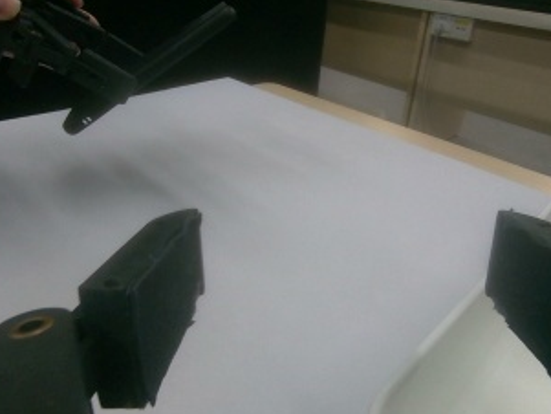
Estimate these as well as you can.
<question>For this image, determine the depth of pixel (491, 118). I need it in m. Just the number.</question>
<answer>1.55</answer>
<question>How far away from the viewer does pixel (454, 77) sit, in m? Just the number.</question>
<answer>1.59</answer>
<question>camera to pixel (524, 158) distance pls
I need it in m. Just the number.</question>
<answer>1.52</answer>
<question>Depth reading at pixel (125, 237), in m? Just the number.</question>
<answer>0.32</answer>
